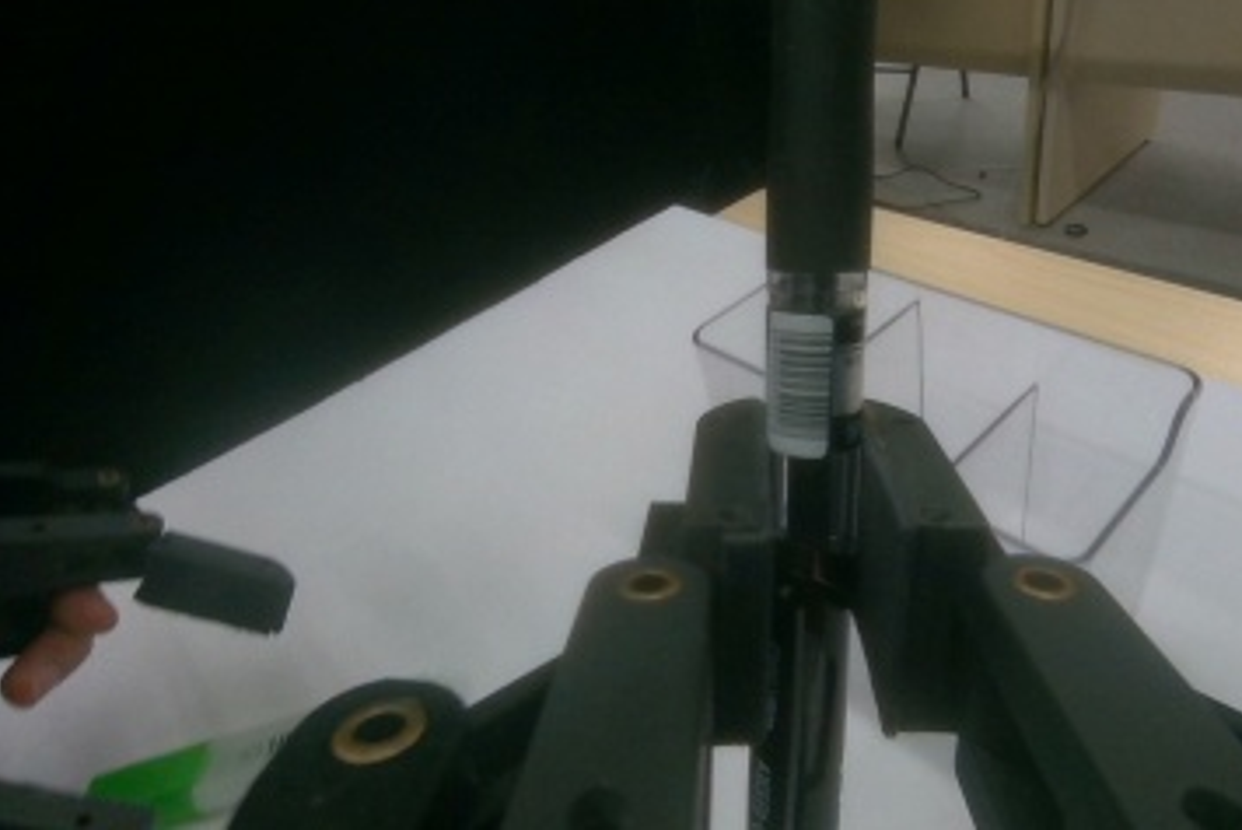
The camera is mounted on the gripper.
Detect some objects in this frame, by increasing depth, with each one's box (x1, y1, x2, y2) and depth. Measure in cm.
- clear plastic container: [696, 273, 1200, 609], 22.4 cm
- green object: [87, 718, 297, 830], 24.5 cm

